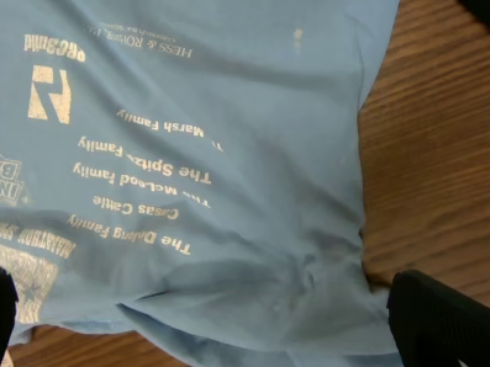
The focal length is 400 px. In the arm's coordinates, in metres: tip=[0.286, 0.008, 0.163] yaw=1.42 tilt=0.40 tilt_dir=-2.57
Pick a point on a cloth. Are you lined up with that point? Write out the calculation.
Cloth: pixel (96, 81)
Going straight down, the gripper lands at: (274, 164)
Gap right in the picture ≈ -0.130 m
Gap up in the picture ≈ 0.053 m
Picture right, in the arm's axes = (cos(yaw), sin(yaw)) = (cos(1.42), sin(1.42)) = (0.150, 0.989)
Picture up, in the arm's axes = (-sin(yaw), cos(yaw)) = (-0.989, 0.150)
Move = gap right × picture right + gap up × picture up = -0.130 × (0.150, 0.989) + 0.053 × (-0.989, 0.150) = (-0.072, -0.121) m
New position = tip + move = (0.286, 0.008) + (-0.072, -0.121) = (0.214, -0.113) m
Length of the move = √((-0.072)² + (-0.121)²) = 0.141 m
Lined up (within 0.02 m)? 0.141 ≥ 0.02, so no
